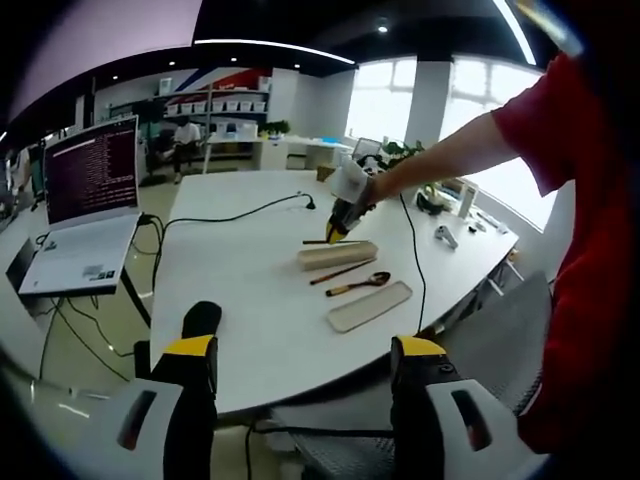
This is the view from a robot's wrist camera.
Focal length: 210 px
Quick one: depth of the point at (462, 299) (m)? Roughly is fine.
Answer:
~0.49 m.
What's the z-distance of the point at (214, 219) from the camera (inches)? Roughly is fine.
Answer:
~25 in.
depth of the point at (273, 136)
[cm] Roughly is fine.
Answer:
~257 cm.
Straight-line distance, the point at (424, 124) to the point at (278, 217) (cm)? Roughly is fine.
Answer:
~307 cm.
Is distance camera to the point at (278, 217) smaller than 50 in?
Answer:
Yes.
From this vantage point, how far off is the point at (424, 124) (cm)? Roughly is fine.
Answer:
~255 cm.
